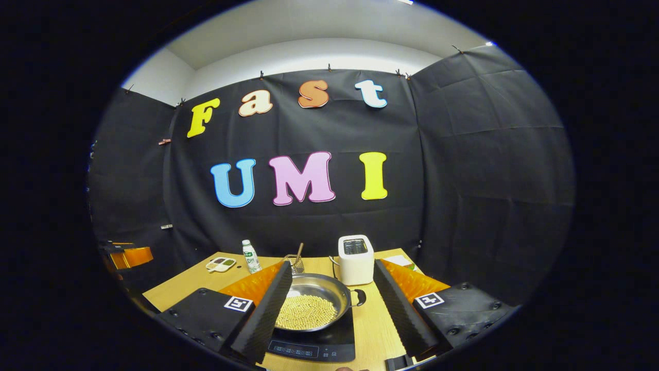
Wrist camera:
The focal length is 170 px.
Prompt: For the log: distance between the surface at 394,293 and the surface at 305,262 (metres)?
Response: 0.841m

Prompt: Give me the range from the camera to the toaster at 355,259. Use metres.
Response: 0.533m

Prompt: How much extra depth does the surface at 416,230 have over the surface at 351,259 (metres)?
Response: 0.529m

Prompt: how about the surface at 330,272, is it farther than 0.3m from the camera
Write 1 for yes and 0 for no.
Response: 1

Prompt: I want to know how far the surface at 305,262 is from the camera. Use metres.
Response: 0.816m

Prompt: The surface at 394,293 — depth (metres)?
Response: 0.081m

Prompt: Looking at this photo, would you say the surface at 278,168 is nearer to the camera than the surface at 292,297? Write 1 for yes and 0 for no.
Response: 0

